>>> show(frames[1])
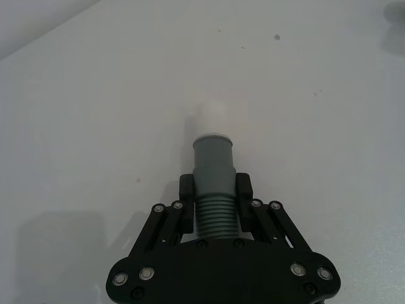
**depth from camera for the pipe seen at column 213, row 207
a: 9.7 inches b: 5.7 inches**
b

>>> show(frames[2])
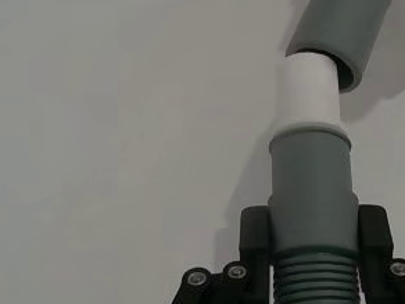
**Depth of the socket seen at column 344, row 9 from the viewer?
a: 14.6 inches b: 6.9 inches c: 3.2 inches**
b

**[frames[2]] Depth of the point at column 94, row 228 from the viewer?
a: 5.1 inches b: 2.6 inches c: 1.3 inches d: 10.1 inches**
d

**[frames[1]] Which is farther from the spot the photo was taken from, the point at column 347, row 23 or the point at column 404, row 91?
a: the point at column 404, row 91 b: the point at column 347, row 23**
b

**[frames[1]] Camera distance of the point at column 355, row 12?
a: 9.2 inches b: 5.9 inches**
a

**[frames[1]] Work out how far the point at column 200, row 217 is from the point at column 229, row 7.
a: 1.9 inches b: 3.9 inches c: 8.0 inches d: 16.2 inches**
c

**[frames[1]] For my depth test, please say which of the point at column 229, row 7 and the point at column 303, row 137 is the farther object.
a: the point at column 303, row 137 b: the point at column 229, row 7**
b

